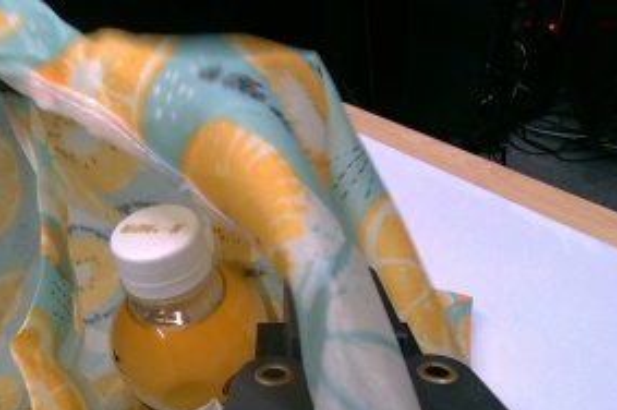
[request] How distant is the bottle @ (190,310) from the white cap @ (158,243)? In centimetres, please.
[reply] 2.6 cm.
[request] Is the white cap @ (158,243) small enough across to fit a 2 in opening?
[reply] Yes.
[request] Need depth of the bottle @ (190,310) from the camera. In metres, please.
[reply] 0.158 m.
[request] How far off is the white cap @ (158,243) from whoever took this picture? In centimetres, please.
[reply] 14.7 cm.
